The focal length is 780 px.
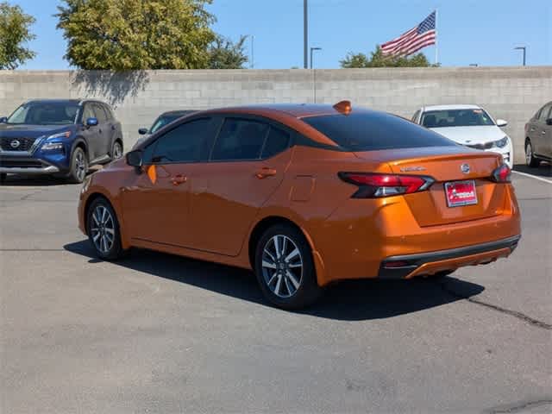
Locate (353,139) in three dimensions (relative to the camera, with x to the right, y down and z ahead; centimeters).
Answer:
(60, -52, 603)

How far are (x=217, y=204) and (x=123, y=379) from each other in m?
2.21

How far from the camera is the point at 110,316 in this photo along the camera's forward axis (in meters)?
5.94

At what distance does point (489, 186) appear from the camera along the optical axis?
5922 millimetres

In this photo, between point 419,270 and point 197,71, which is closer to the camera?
point 419,270

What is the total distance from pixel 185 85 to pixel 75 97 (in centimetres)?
341

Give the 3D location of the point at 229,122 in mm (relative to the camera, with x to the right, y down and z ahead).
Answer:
(-398, -726, 6750)

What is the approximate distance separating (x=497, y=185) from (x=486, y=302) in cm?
96

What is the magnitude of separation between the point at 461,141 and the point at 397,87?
9067mm

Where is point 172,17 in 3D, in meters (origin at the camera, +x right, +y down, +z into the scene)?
(-3.50, -6.37, 26.31)

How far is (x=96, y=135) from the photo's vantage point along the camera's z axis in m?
17.2

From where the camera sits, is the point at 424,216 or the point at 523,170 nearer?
the point at 424,216

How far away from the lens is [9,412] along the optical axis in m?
4.15

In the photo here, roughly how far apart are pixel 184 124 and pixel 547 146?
11.9 m

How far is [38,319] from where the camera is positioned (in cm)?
591

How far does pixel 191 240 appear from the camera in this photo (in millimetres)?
6820

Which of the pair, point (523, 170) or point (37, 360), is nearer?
point (37, 360)

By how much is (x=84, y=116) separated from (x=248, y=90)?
743cm

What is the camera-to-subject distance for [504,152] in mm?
14273

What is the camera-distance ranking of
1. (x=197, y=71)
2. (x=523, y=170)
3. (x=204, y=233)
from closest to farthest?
(x=204, y=233), (x=523, y=170), (x=197, y=71)

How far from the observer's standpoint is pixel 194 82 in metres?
23.2

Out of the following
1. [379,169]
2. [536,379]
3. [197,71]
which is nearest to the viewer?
[536,379]

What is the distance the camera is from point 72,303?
637 cm
